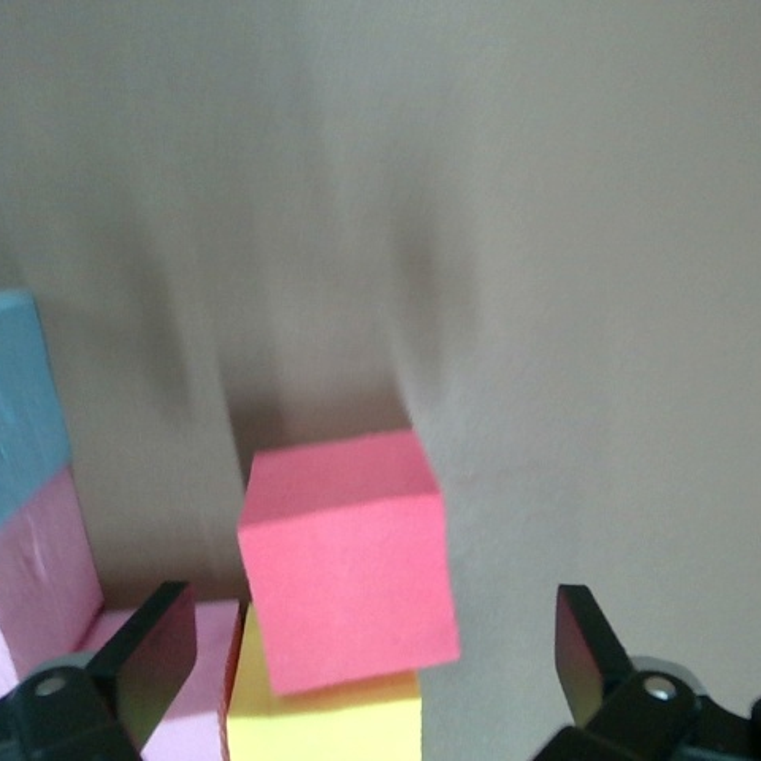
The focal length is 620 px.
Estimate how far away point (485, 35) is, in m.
0.203
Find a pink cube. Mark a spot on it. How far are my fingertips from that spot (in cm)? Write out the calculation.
Where the fingertips would meet: pixel (375, 619), depth ≈ 16.4 cm
Pink cube: pixel (343, 547), depth ≈ 16.9 cm
Forward = object depth − fingertip depth = 16.9 − 16.4 = 0.5 cm
Right of the fingertips ≈ -0.9 cm
Down from the fingertips ≈ -1.8 cm
Straight-line distance = √(forward² + right² + down²) = √(0.5² + (-0.9)² + (-1.8)²) = 2.1 cm
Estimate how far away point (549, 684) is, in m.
0.277
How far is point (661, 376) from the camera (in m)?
0.245
